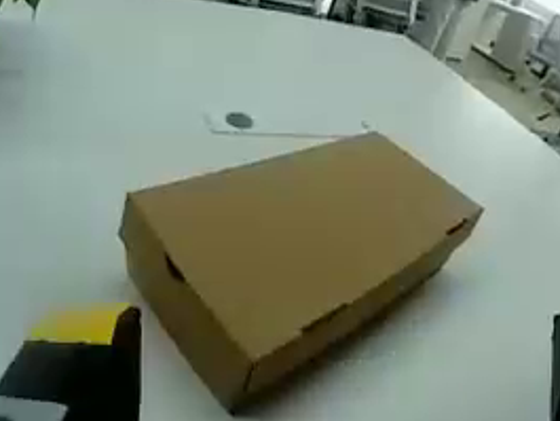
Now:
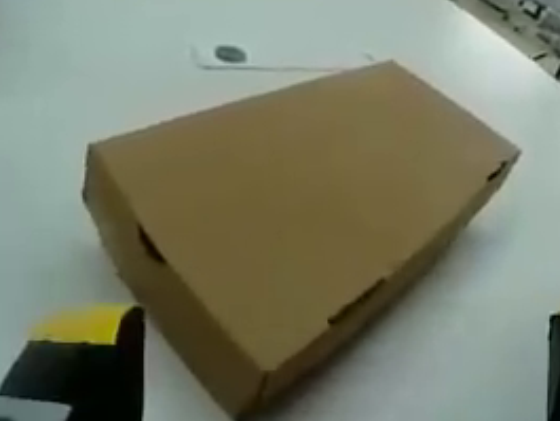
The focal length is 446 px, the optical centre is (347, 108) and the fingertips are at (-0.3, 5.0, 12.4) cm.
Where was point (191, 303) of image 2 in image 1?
[200, 309]
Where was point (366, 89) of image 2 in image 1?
[353, 157]
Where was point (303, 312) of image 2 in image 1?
[285, 320]
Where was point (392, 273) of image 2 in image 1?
[355, 300]
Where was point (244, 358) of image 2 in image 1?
[239, 350]
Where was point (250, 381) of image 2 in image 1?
[239, 371]
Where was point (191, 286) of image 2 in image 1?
[202, 296]
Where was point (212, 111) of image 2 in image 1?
[230, 171]
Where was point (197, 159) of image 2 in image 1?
[213, 209]
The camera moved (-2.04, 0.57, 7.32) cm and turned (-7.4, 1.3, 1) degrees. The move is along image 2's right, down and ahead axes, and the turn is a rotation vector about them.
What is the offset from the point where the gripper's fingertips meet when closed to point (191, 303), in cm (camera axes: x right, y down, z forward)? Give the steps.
Match in image 1: (200, 309)
Lens distortion: too large to triangulate
Estimated depth ≈ 17.4 cm
Right of the camera ≈ -6.9 cm
Down from the camera ≈ 8.5 cm
From the fingertips = (right, down, depth) - fingertips = (-6.9, 8.5, 17.4) - (-0.3, 5.0, 12.4) = (-6.6, 3.5, 5.0) cm
Would the fingertips close on that exact spot? no
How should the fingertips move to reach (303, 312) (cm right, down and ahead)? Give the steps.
Match in image 1: (285, 320)
Lens distortion: too large to triangulate
Estimated depth ≈ 18.0 cm
Right of the camera ≈ -1.9 cm
Down from the camera ≈ 8.9 cm
From the fingertips = (right, down, depth) - fingertips = (-1.9, 8.9, 18.0) - (-0.3, 5.0, 12.4) = (-1.6, 3.9, 5.6) cm
Would the fingertips close on that exact spot? no
